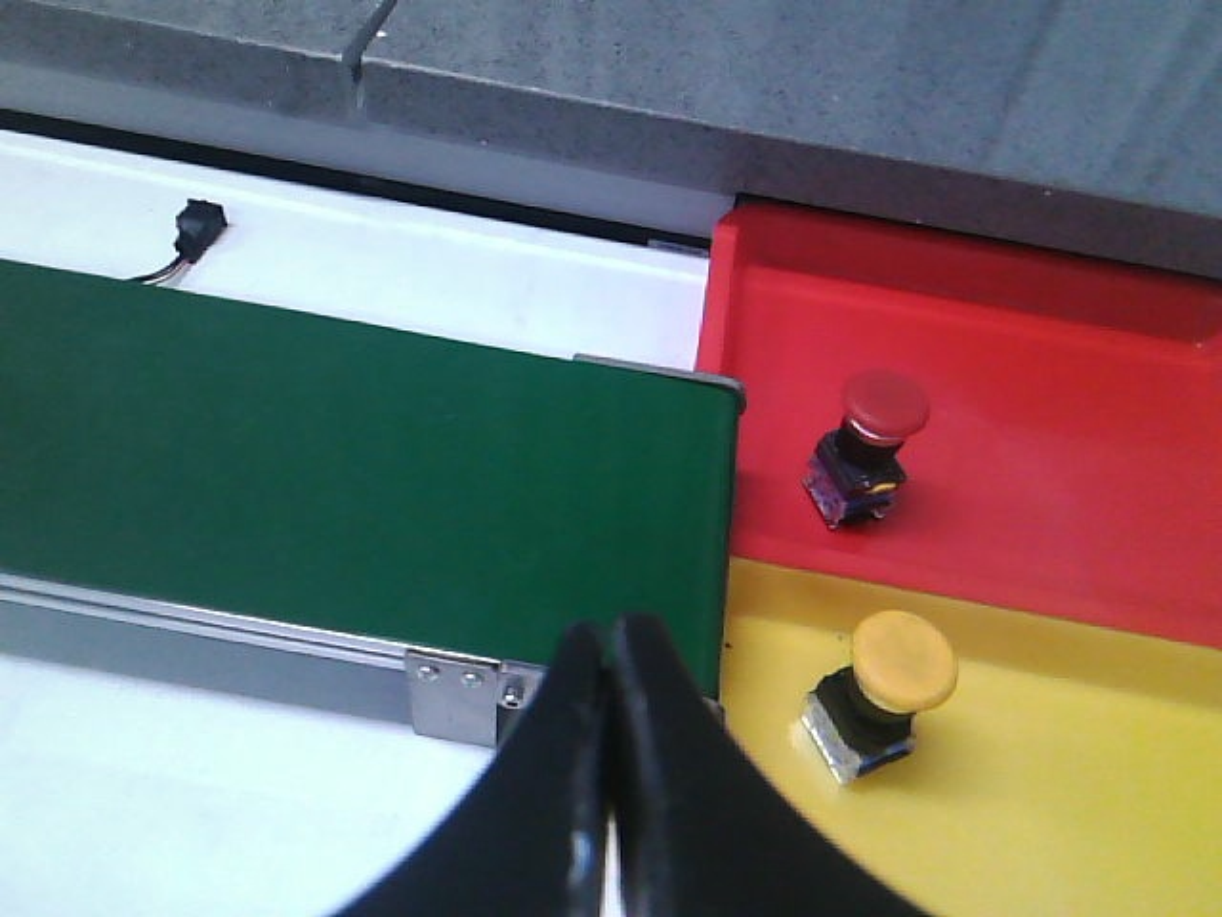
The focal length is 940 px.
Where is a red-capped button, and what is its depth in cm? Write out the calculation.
Position in the image: (884, 402)
Edges: (855, 374), (913, 432)
Size in pixels = √((913 − 855)² + (432 − 374)²) = 82 px
Actual size ≈ 3.6 cm
Distance from the camera = focal length × actual size ÷ size in pixels = 940 × 3.6 ÷ 82 = 41.3 cm
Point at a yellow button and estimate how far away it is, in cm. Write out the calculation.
Position in the image: (905, 667)
Edges: (852, 661), (955, 661)
Size in pixels = 955 − 852 = 103 px
Actual size ≈ 3.7 cm
Distance from the camera = focal length × actual size ÷ size in pixels = 940 × 3.7 ÷ 103 = 33.8 cm
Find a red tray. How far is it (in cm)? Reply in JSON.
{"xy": [1062, 491], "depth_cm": 48.9}
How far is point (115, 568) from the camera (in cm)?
33.9
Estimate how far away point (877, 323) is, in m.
0.558
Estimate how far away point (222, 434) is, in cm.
37.9
